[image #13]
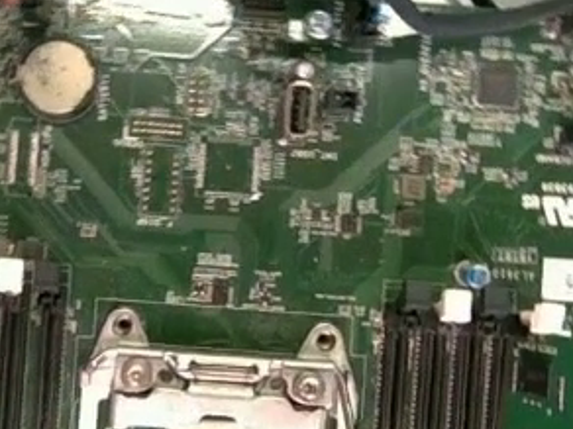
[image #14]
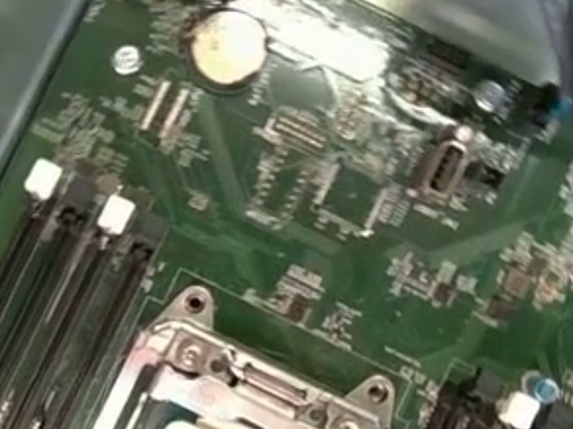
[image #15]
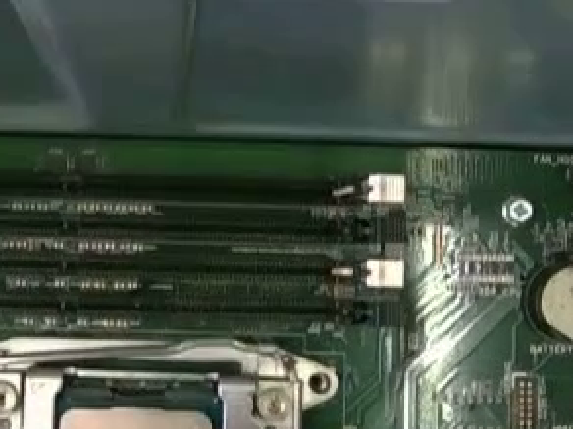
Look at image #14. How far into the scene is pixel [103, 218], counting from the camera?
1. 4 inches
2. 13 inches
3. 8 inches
3
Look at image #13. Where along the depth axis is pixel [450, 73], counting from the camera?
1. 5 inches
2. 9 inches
2
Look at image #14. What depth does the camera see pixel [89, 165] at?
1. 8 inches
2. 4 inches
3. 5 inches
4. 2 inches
1
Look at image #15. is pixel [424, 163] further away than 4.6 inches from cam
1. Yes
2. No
1
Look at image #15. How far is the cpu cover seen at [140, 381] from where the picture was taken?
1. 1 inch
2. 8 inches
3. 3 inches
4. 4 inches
2
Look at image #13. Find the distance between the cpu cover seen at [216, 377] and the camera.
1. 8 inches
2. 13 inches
1
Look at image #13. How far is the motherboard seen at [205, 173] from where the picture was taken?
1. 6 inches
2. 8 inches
2
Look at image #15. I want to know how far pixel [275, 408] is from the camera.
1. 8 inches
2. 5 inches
1
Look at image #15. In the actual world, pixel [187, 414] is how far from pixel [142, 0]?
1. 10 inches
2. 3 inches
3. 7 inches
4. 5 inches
4
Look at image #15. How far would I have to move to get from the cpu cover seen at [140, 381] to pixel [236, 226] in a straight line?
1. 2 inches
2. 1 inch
1
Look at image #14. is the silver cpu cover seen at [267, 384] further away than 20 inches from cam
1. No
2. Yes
1
